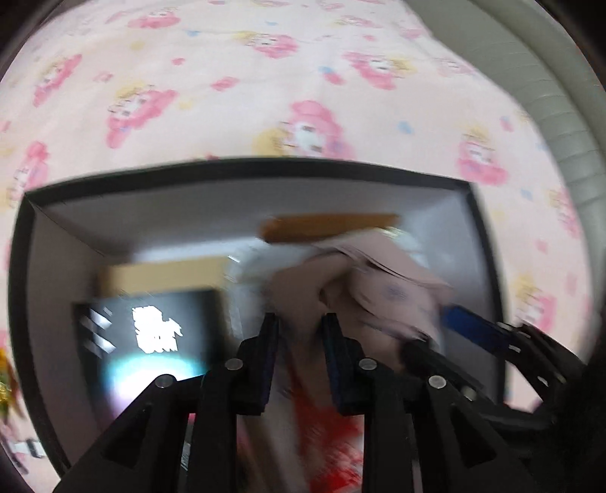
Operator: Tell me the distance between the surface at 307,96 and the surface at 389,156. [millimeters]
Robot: approx. 131 mm
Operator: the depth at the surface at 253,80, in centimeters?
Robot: approx. 24.3 cm
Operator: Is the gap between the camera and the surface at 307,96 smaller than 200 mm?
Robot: no
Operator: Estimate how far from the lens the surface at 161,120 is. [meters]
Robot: approx. 0.204 m
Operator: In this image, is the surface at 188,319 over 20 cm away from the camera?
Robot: no
